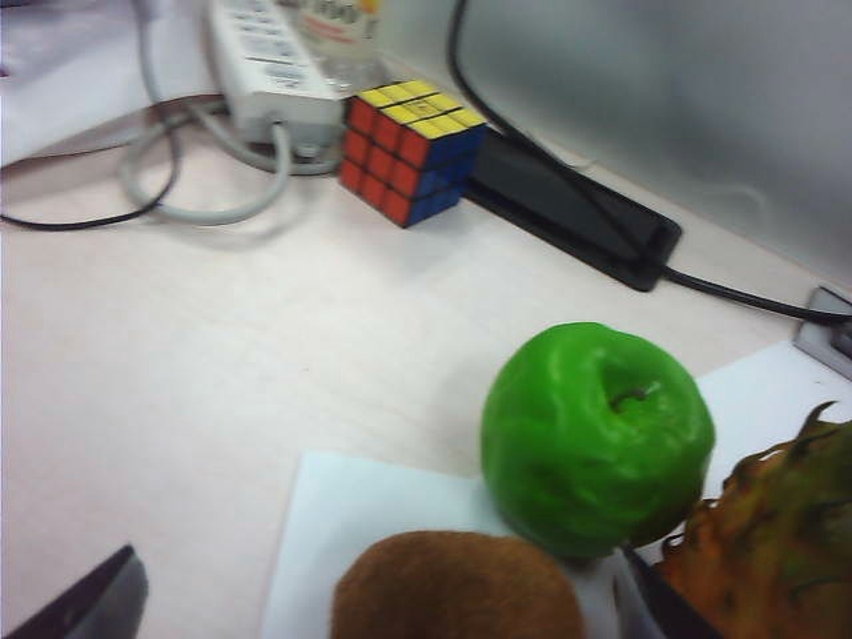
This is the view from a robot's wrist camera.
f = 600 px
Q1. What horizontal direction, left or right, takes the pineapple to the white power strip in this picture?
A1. Left.

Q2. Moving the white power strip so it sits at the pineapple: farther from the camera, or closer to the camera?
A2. Closer.

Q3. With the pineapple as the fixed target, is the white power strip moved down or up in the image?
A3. Down.

